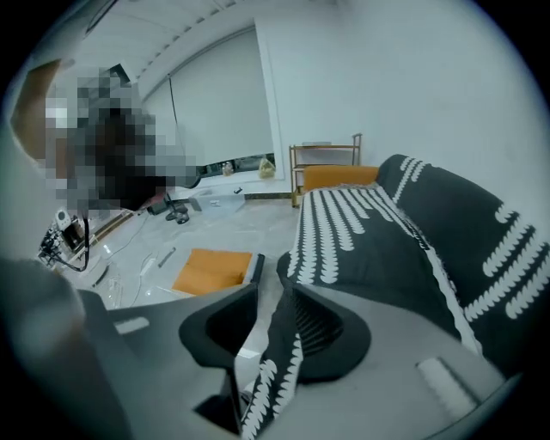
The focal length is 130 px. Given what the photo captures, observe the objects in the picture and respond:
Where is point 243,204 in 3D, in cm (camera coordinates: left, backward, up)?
(44.2, -182.5, 21.4)

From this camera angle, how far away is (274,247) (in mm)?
1022

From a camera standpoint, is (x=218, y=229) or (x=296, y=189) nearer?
(x=218, y=229)

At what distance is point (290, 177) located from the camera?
63.94 inches

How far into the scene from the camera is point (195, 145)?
73.19 inches

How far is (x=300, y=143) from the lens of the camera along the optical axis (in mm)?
1369

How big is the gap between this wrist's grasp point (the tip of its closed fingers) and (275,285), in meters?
0.71

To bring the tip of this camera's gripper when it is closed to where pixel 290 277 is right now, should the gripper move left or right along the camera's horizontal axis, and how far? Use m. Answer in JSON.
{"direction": "right", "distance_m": 0.055}

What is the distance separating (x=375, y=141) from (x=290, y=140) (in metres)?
0.90

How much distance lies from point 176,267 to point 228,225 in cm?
67.1

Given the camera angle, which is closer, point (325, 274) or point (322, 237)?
point (325, 274)

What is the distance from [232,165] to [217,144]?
16.05 inches

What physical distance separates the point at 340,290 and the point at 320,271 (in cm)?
7.7

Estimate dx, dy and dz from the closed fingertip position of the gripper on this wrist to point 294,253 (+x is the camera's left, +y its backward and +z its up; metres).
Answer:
(-0.077, -0.348, -0.069)

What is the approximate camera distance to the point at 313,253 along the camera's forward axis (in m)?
0.41

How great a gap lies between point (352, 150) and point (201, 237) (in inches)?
74.93

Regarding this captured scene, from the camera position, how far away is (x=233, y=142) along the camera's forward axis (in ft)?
5.57

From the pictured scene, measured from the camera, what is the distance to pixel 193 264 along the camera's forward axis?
727mm

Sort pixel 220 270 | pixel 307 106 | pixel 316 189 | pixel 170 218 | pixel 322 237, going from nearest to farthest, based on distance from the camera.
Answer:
pixel 322 237 → pixel 220 270 → pixel 316 189 → pixel 307 106 → pixel 170 218

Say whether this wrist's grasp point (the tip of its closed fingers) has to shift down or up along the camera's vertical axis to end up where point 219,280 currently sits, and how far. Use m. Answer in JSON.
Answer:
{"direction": "down", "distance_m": 0.231}

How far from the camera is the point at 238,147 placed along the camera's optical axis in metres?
1.73

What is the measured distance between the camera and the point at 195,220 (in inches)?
64.72

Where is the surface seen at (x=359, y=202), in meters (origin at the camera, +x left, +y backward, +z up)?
(-0.484, -0.664, 0.100)

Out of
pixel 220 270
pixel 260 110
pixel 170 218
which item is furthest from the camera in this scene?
pixel 170 218

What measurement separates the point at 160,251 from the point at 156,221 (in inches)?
46.24

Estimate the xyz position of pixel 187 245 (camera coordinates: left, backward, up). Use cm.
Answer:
(88.9, -118.0, -26.0)

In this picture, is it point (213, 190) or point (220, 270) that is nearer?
point (220, 270)
